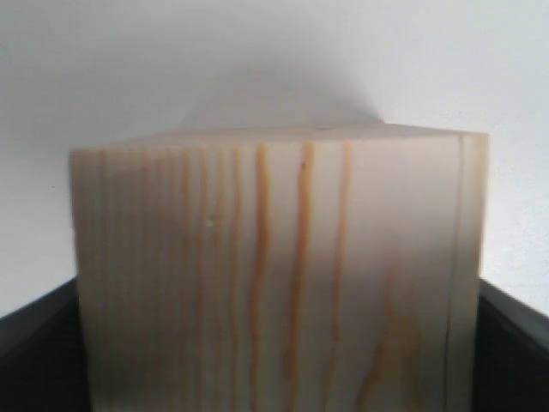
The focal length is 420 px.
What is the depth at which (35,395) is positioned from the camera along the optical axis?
55mm

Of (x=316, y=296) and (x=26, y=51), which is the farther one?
(x=26, y=51)

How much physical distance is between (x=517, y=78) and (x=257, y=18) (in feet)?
0.312

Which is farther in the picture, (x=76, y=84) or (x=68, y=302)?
(x=76, y=84)

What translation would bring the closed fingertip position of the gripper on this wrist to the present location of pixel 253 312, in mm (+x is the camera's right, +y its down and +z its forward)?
(-5, -10, -40)

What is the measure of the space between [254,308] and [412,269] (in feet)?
0.101

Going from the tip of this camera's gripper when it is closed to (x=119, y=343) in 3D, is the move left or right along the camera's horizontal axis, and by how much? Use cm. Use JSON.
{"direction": "left", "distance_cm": 3.0}

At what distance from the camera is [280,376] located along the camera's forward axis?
82 mm

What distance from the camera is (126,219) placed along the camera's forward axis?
0.075 metres

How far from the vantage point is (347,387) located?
8.3 cm

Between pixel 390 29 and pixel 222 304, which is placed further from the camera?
pixel 390 29

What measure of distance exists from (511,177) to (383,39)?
2.78 inches

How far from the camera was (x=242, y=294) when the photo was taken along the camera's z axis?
79 mm

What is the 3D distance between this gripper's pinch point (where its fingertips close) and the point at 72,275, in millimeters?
92

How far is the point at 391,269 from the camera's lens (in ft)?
0.261

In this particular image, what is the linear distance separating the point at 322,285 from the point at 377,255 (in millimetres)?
12

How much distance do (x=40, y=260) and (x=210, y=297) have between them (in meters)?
0.116

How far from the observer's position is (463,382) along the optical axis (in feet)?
0.265

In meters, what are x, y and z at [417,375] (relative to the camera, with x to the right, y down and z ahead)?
(0.028, 0.036, 0.082)

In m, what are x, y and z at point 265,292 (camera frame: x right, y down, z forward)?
(-0.002, 0.019, 0.079)

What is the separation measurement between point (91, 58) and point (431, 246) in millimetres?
131

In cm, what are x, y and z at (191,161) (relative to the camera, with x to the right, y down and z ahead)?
(-1.4, -0.5, 7.5)

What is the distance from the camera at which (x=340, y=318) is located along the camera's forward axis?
8.1cm

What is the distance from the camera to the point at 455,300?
0.081 m

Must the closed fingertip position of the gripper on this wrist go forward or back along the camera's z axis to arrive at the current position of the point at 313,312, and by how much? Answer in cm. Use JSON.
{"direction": "back", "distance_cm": 4.0}
